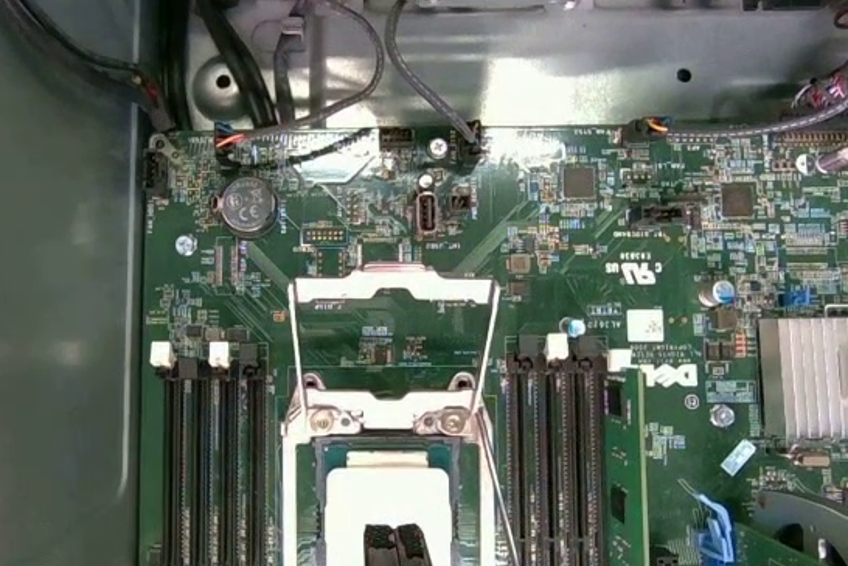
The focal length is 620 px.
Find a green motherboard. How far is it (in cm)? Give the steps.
Pixel: (636, 260)
Endpoints: (142, 385), (783, 390)
Size in the image = sqrt((783 - 142)^2 + (390 - 385)^2) = 641 px
Physical size: about 22.6 cm
Distance from the camera = focal length * physical size / size in the image = 620 * 22.6 / 641 = 21.9 cm
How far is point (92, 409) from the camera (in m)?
0.193
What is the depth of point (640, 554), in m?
0.186
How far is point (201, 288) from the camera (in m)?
0.228
